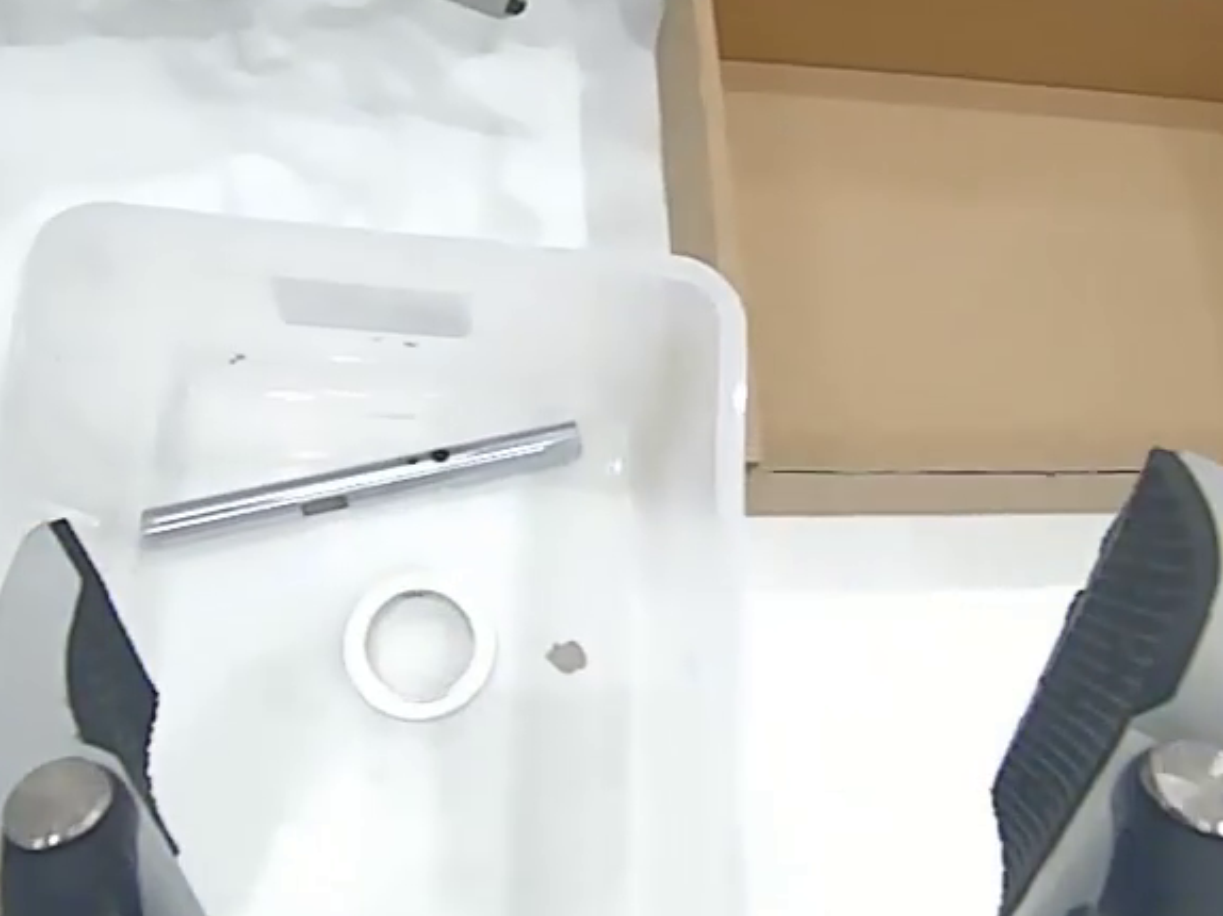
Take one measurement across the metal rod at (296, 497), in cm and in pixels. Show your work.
Real size ~ 14.7 cm
Endpoints: (142, 530), (580, 438)
Size in pixels = sqrt((580 - 142)**2 + (530 - 438)**2) = 448 px
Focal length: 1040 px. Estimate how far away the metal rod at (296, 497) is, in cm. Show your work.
Distance = focal length * real size / size in pixels = 1040 * 14.7 / 448 = 34.1 cm
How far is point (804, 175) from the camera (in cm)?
43.4
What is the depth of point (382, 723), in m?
0.336
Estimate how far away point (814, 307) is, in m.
0.413
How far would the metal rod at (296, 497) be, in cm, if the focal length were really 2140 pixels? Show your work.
Distance = focal length * real size / size in pixels = 2140 * 14.7 / 448 = 70.2 cm
